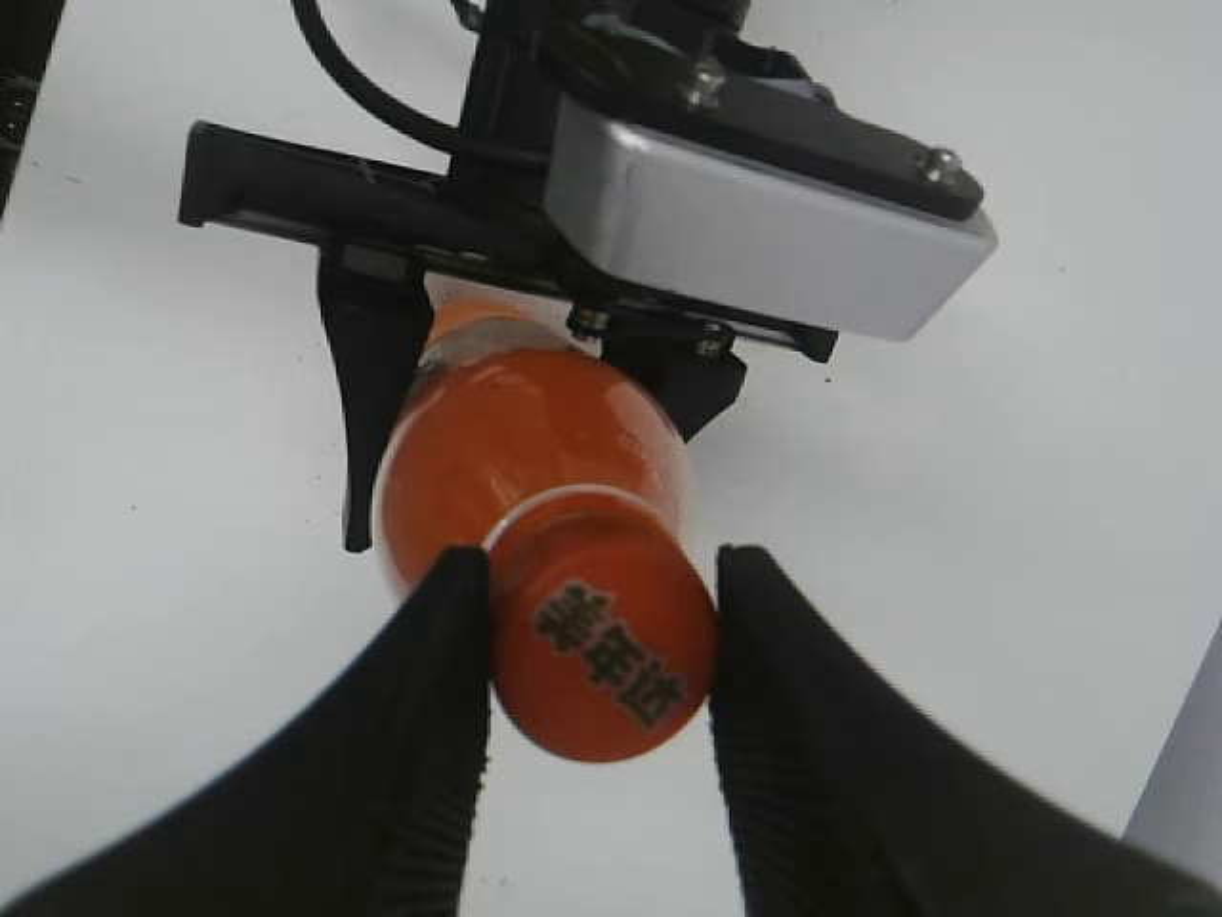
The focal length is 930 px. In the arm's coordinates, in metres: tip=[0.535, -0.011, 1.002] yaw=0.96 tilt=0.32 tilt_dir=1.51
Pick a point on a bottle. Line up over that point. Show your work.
Bottle: at (531, 453)
Going straight down, the gripper lands at: (606, 620)
Gap right in the image ≈ -0.004 m
Gap up in the image ≈ 0.014 m
Image right, in the arm's axes = (cos(yaw), sin(yaw)) = (cos(0.96), sin(0.96)) = (0.574, 0.819)
Image up, in the arm's axes = (-sin(yaw), cos(yaw)) = (-0.819, 0.574)
Move = gap right · image right + gap up · image up = -0.004 · (0.574, 0.819) + 0.014 · (-0.819, 0.574) = (-0.014, 0.005) m
Goal = tip + move = (0.535, -0.011) + (-0.014, 0.005) = (0.521, -0.006) m
Length of the move = √((-0.014)² + 0.005²) = 0.015 m
Already lined up (within 0.02 m)? 0.015 < 0.02, so yes
